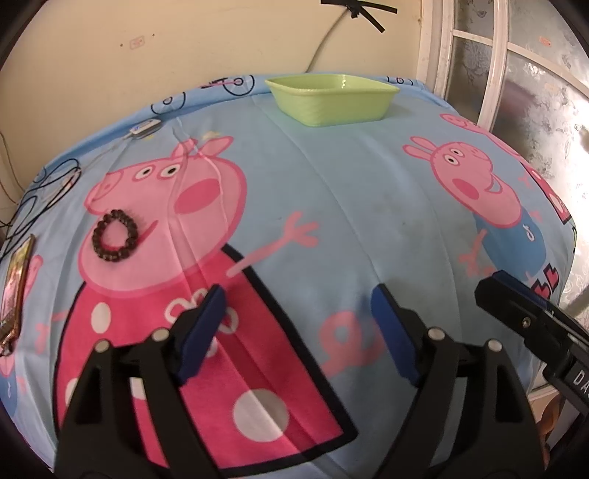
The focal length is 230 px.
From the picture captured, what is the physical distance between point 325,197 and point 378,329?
0.346ft

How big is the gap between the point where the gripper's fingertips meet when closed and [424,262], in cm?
8.5

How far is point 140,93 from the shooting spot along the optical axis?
0.34 m

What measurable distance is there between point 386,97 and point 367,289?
0.898ft

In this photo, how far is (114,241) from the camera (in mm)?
149

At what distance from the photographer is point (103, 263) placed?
133 mm

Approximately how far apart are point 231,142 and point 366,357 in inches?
10.11

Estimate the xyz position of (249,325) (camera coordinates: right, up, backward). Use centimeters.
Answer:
(-2.5, -4.7, -10.9)

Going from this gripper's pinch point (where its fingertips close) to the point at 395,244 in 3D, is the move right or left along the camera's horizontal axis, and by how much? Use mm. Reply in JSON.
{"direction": "right", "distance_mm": 66}

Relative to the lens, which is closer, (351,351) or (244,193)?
(351,351)

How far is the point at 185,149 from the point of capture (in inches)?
9.85

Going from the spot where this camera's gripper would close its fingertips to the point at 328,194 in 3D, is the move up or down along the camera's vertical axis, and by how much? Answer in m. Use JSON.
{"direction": "up", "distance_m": 0.066}

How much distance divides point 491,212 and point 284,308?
0.704ft

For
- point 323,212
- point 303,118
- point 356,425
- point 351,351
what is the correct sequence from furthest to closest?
point 303,118
point 323,212
point 351,351
point 356,425

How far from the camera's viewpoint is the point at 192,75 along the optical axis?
365 millimetres

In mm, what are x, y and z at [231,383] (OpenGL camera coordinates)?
(-32, -71, -89)

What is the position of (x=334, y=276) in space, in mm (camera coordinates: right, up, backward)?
(21, -24, -127)

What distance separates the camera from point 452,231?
149 millimetres

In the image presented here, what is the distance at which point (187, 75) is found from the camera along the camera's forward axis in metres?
0.36

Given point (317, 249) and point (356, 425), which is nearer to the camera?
point (356, 425)

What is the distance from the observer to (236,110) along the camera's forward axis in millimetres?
348

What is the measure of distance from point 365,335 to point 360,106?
0.27 meters

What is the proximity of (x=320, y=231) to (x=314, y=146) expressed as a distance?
0.12 m

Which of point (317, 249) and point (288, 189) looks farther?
point (288, 189)

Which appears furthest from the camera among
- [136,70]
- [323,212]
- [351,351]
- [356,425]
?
[136,70]

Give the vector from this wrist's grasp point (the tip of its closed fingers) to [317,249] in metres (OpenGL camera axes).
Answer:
(0.013, 0.025, -0.010)

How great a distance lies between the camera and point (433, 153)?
228mm
